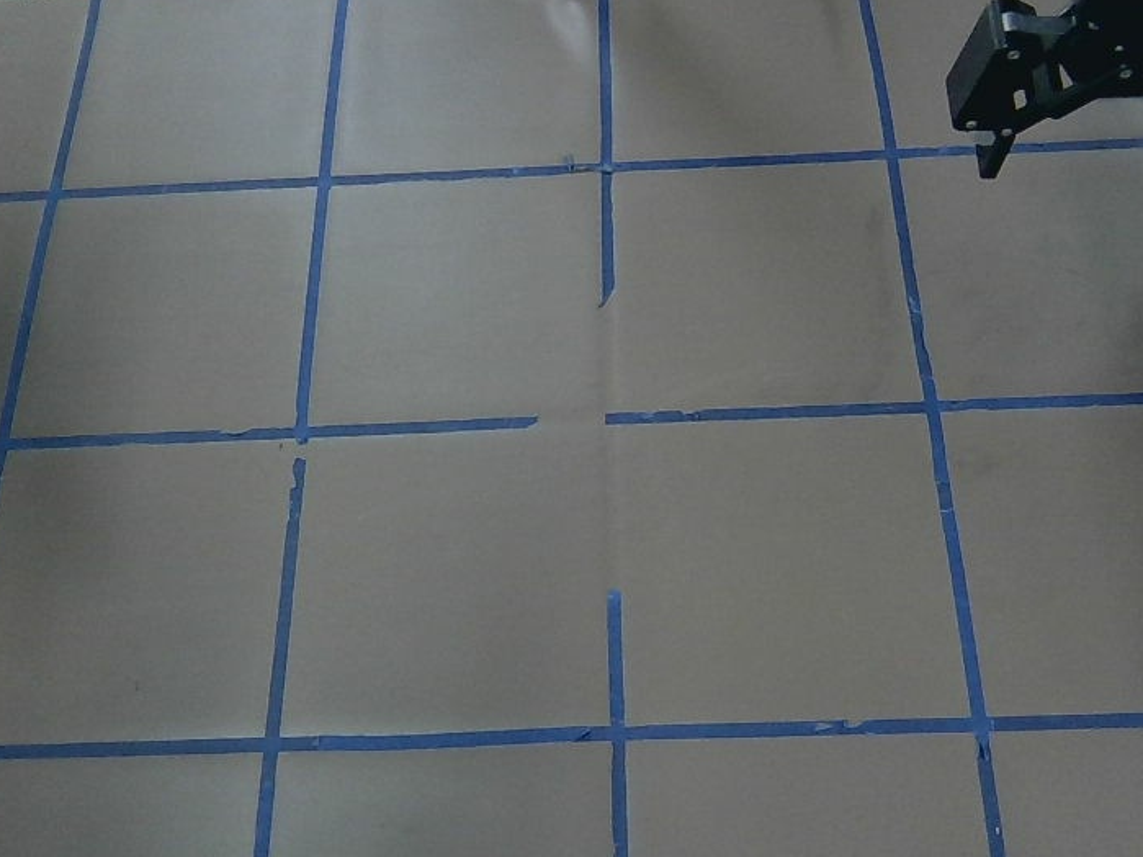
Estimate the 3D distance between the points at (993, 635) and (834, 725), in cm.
13.1
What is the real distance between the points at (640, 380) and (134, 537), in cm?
40.4
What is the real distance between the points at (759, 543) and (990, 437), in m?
0.20
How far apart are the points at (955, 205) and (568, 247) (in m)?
0.32
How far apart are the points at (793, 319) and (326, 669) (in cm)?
44.7
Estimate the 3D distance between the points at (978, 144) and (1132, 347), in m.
0.41
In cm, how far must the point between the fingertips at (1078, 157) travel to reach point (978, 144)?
6.0
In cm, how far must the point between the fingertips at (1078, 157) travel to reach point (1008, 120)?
7.2
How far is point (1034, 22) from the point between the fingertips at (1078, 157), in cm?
11.3
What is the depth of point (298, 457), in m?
0.89
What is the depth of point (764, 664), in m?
0.80
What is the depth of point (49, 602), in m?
0.85
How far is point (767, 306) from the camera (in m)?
0.92
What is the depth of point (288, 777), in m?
0.79
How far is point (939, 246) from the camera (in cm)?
93.5
